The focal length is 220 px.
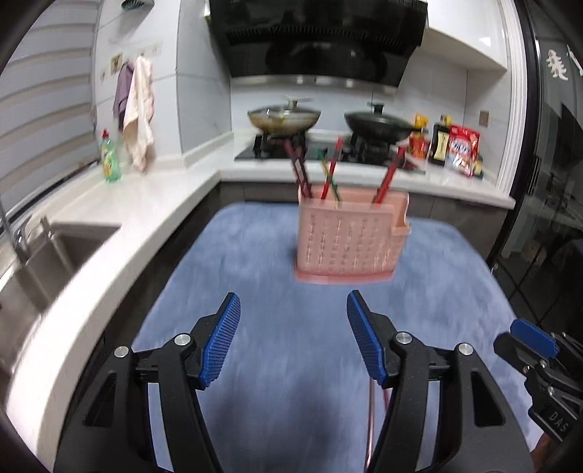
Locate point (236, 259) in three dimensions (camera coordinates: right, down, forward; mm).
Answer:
(-106, 44, 415)

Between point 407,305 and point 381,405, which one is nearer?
point 381,405

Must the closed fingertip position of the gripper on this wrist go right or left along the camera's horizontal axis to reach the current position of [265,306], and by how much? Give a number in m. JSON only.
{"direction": "left", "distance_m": 0.040}

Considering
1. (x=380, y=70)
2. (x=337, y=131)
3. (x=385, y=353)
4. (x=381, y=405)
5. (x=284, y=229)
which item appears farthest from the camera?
(x=337, y=131)

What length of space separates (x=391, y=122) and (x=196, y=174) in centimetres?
73.9

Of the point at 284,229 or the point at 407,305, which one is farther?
the point at 284,229

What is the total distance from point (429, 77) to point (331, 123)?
2.331 feet

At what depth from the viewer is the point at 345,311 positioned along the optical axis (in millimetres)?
321

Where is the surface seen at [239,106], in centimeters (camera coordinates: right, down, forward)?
(-29.7, -73.4, 109.2)

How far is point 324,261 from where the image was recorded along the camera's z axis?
353 millimetres

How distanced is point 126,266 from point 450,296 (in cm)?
58.3

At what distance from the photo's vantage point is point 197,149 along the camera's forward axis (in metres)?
0.774

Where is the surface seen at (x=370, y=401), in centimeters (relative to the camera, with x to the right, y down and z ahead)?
(9.3, 19.8, 20.1)

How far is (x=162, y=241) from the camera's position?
16.29 inches

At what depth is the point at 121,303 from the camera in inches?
11.33

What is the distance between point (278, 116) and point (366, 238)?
2.115ft

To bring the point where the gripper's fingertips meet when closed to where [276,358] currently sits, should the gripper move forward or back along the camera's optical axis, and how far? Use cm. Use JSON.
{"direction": "forward", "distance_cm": 12.5}

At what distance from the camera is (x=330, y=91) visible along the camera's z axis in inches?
40.09

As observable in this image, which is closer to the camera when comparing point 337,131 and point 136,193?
point 136,193

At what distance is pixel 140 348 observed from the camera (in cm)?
23.8

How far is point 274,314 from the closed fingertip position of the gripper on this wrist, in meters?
0.202

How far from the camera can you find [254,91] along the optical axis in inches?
40.88

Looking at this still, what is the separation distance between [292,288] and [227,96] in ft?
3.700

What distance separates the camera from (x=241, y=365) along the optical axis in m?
0.243

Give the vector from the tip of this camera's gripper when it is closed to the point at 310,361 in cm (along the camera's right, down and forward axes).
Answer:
(2.4, 12.5, 12.2)

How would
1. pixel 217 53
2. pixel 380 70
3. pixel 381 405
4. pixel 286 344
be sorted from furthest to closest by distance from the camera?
pixel 380 70 > pixel 217 53 > pixel 286 344 > pixel 381 405

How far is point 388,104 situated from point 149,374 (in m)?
1.383
